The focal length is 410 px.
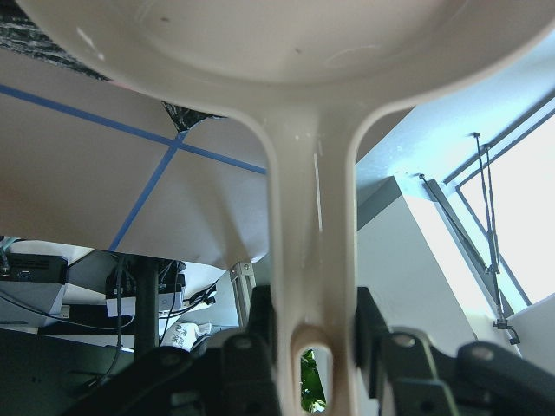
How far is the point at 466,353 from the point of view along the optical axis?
0.10m

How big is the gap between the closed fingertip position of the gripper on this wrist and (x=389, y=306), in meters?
1.74

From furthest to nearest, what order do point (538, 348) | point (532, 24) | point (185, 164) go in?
point (538, 348), point (185, 164), point (532, 24)

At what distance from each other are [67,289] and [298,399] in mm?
772

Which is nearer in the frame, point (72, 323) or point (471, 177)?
point (72, 323)

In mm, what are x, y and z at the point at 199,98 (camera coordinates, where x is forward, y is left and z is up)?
(157, 33, 42)

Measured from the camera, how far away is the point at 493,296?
1.63m

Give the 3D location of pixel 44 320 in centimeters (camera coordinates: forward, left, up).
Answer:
(74.9, 44.5, -21.0)

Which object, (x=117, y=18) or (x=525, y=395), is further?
(x=117, y=18)

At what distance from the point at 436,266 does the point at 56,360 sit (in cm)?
141.4

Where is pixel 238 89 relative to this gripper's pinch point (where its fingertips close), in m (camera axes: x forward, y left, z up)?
(0.014, 0.031, 0.089)

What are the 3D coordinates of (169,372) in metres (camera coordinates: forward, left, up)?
(0.098, 0.028, -0.040)

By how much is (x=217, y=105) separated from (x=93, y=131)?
1.098ft

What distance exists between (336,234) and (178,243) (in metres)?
0.52

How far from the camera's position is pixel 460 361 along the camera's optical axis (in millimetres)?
107

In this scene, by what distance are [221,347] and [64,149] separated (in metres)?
0.42

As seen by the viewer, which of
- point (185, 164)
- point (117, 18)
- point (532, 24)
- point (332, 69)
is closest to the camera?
point (532, 24)

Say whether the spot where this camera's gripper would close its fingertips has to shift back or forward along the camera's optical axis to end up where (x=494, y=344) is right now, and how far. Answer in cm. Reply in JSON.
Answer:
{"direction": "back", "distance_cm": 5.5}

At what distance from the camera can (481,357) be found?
0.331 ft

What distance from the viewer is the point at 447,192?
6.363ft

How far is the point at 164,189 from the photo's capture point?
525 millimetres

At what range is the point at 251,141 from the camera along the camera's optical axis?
19.36 inches

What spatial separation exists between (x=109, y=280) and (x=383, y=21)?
72.5 centimetres

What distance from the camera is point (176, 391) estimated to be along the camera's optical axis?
0.323 feet

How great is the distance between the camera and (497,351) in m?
0.10

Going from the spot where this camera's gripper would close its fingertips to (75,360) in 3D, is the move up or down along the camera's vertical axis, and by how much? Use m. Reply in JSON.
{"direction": "down", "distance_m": 0.202}

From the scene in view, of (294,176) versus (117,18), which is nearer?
(294,176)
